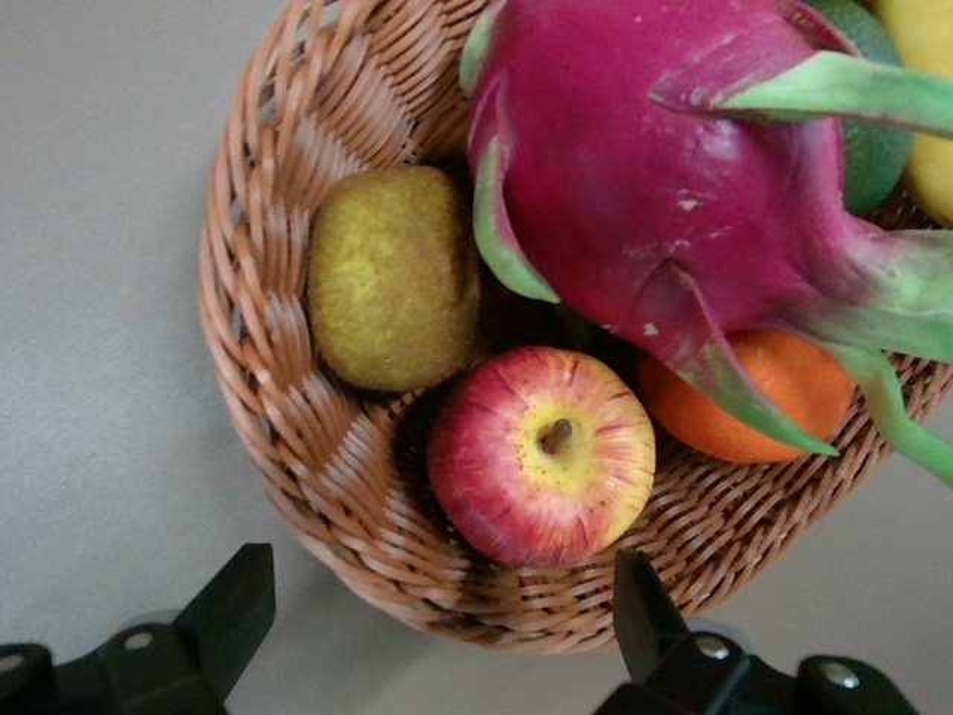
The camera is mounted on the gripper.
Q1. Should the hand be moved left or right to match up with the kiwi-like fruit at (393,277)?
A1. left

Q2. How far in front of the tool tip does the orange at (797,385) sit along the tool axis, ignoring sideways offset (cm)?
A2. approximately 3.0 centimetres

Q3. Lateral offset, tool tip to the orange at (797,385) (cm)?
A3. 11.5 centimetres right

